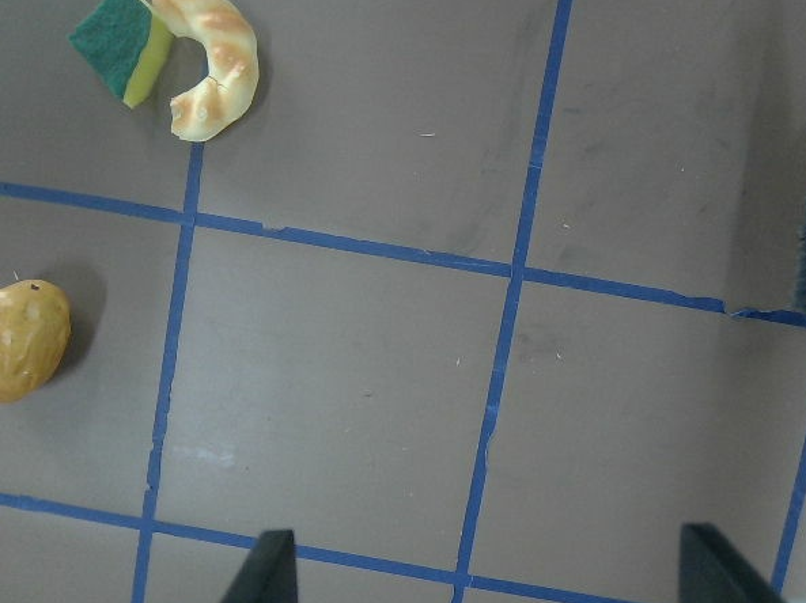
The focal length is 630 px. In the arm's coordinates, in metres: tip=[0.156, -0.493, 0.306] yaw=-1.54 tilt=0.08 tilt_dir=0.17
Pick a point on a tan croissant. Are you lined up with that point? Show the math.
Tan croissant: pixel (197, 14)
Going straight down, the gripper lands at: (463, 381)
Error right in the picture: about -0.176 m
Error up in the picture: about 0.260 m
Picture right, in the arm's axes = (cos(yaw), sin(yaw)) = (cos(-1.54), sin(-1.54)) = (0.031, -1.000)
Picture up, in the arm's axes = (-sin(yaw), cos(yaw)) = (1.000, 0.031)
Move = error right * picture right + error up * picture up = -0.176 * (0.031, -1.000) + 0.260 * (1.000, 0.031) = (0.255, 0.184) m
Goal = tip + move = (0.156, -0.493) + (0.255, 0.184) = (0.411, -0.309) m
Distance to move = sqrt(0.255^2 + 0.184^2) = 0.314 m
Lined up (within 0.02 m)? 0.314 >= 0.02, so no
